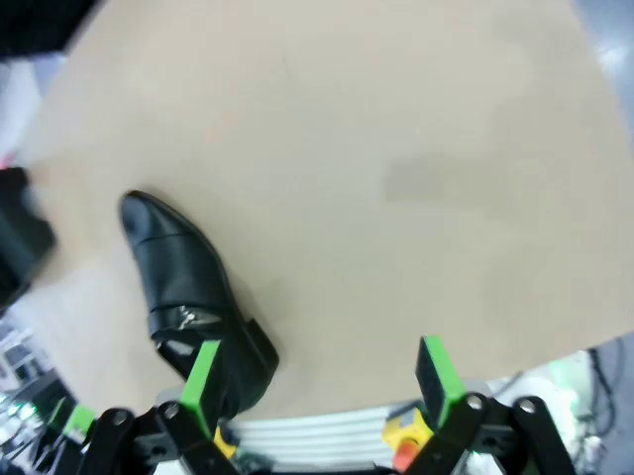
The camera's distance to the black shoe near (x=179, y=278) comes out to 13.7 inches.
Of the spot at pixel (x=493, y=18) and the spot at pixel (x=203, y=266), the more distant from the viewpoint is the spot at pixel (x=203, y=266).
Along the camera's viewing axis, the spot at pixel (x=287, y=130) is 12.1 inches out.
The spot at pixel (x=310, y=283) lies at roughly 14.1 inches from the camera.
Looking through the camera, the spot at pixel (x=270, y=362) is about 15.3 inches away.
The spot at pixel (x=310, y=371) is farther from the camera than the spot at pixel (x=358, y=289) by 2.5 inches.
